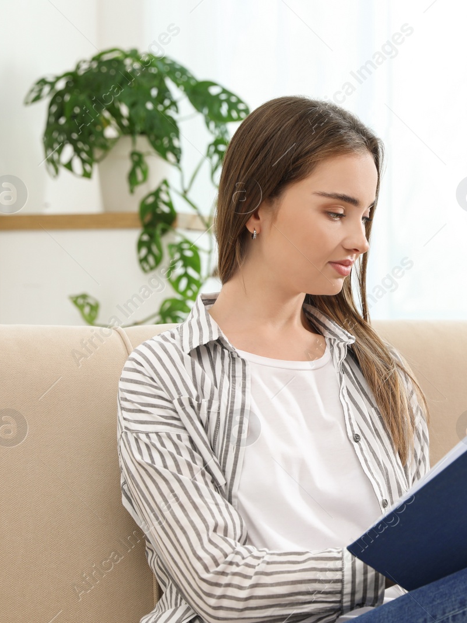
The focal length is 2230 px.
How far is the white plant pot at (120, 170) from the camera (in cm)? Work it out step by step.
Endpoints: (155, 151), (102, 210)
Real span ≈ 11.6 cm
Apparent span = sqrt((155 - 102)^2 + (210 - 151)^2) = 79 px
Distance from the camera = focal length * real span / apparent span = 2230 * 11.6 / 79 = 327.4 cm
